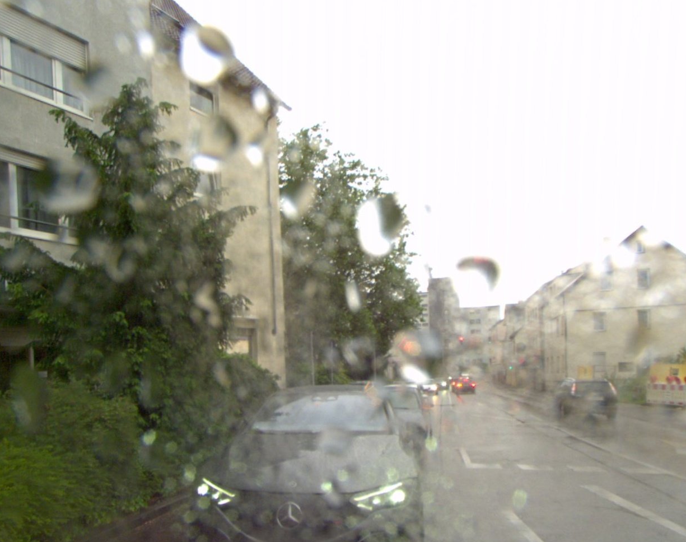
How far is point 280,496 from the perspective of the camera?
3.51 m

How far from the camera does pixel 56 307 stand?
6.48 metres

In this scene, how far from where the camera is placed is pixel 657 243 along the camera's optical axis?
39.2 m

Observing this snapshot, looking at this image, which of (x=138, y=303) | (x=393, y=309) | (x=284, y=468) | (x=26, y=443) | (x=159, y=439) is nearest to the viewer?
(x=284, y=468)

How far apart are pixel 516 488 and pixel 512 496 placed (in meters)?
0.50

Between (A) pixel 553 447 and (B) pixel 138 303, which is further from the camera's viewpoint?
(A) pixel 553 447

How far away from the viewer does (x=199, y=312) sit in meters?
7.27

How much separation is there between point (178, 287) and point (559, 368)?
134 feet

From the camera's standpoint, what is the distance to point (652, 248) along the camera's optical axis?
129 feet

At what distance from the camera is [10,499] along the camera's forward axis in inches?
143

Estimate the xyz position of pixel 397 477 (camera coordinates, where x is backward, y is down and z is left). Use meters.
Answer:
(-4.01, 1.69, -0.45)

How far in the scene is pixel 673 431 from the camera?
74.6 feet

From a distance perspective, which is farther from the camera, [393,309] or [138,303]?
[393,309]

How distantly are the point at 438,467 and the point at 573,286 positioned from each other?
3338 centimetres

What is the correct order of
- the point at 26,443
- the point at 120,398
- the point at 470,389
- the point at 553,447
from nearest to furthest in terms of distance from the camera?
the point at 26,443
the point at 120,398
the point at 553,447
the point at 470,389

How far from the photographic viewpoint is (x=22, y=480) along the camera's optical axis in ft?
12.9

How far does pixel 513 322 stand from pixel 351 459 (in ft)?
226

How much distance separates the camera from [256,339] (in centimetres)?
1730

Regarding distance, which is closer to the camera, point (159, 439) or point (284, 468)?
point (284, 468)

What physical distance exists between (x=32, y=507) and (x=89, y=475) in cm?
115

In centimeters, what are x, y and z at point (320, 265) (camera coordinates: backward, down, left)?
(-2594, -14, 129)

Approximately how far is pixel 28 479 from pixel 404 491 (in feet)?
10.7

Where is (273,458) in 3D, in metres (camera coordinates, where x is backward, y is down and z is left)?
(-4.31, 1.66, 0.64)
